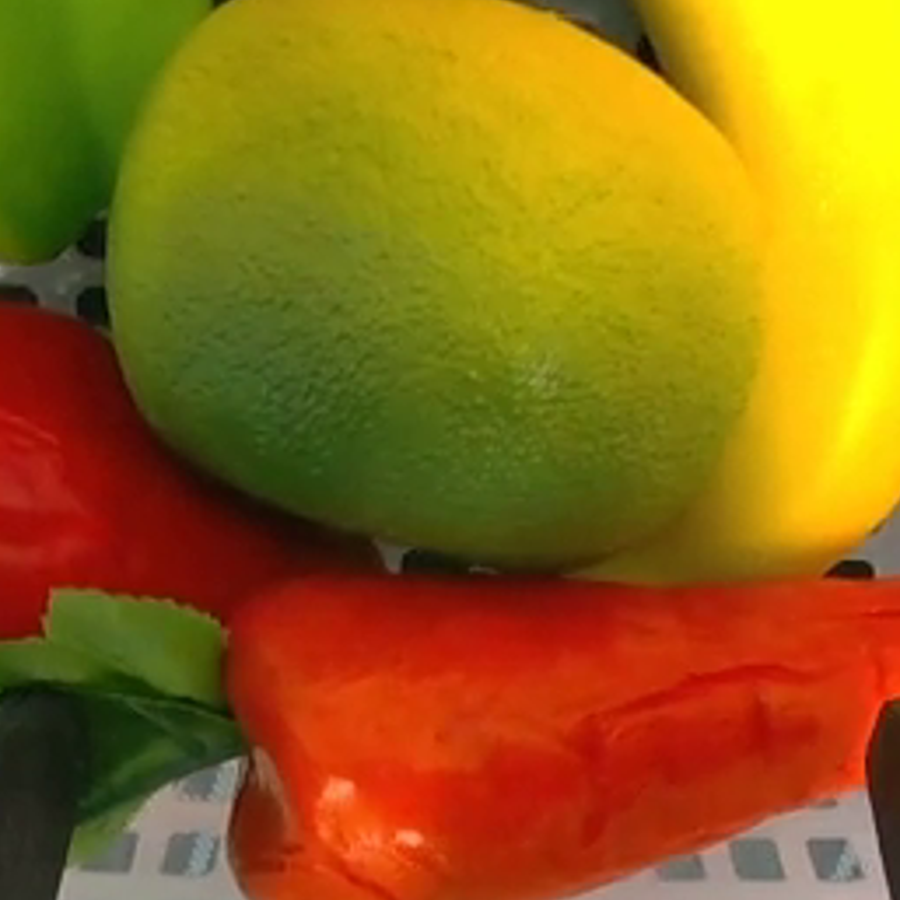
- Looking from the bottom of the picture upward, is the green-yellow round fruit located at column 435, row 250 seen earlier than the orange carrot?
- no
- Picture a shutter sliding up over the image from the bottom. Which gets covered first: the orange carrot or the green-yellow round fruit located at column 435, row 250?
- the orange carrot
